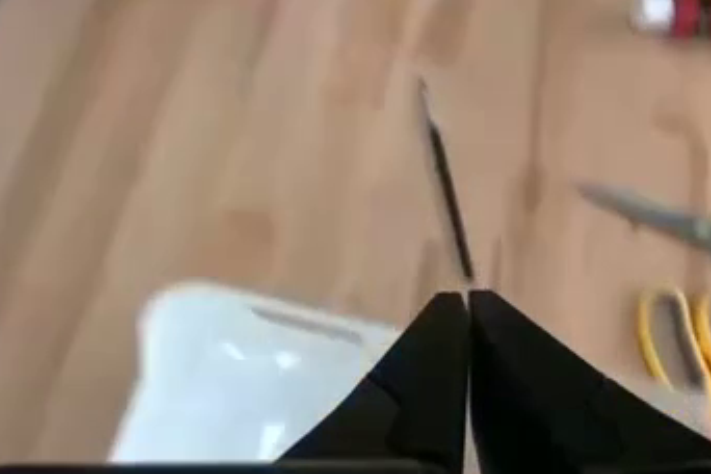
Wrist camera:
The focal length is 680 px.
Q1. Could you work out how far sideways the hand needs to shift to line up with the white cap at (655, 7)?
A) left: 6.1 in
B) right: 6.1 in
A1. B

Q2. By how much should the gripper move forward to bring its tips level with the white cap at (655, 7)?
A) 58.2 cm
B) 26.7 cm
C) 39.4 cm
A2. C

